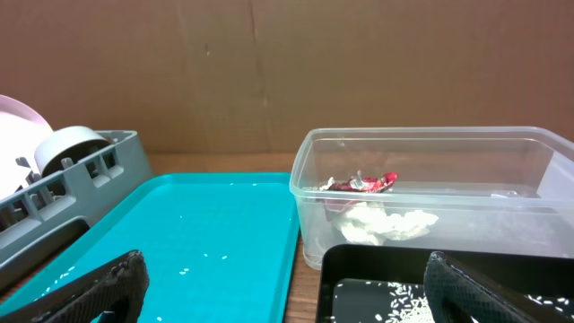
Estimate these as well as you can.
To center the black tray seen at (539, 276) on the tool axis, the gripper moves 9.5 inches to the right and 5.6 inches down.
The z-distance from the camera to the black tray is 10.7 inches.
